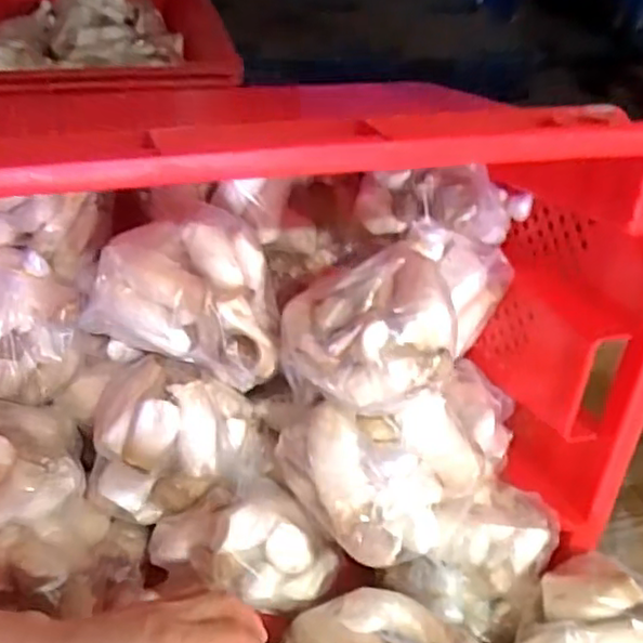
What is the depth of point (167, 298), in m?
0.526
